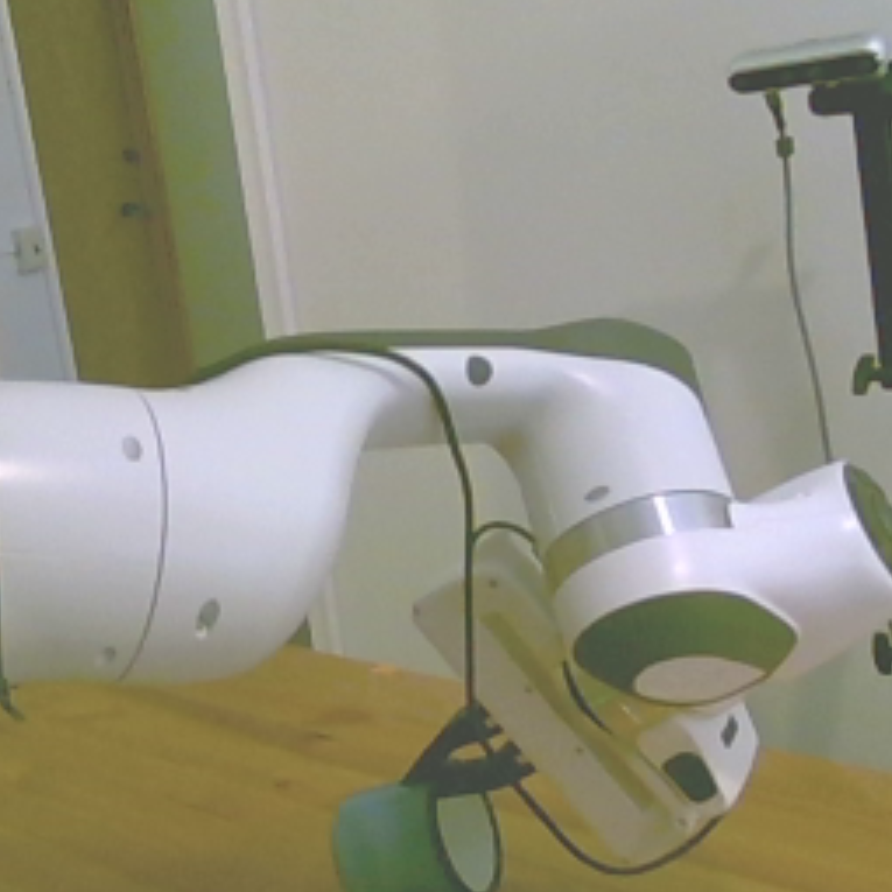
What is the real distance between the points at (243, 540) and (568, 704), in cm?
35.2
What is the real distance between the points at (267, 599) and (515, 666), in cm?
32.4
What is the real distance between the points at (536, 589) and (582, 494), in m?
0.141
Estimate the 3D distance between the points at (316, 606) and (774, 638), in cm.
23.1
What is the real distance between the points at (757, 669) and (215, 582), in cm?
27.2
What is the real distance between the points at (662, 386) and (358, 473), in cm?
18.5
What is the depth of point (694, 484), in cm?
60.4
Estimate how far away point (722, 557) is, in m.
0.587
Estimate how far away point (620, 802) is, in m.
0.761
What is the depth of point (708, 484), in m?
0.609
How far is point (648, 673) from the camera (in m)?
0.592
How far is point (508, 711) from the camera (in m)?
0.775
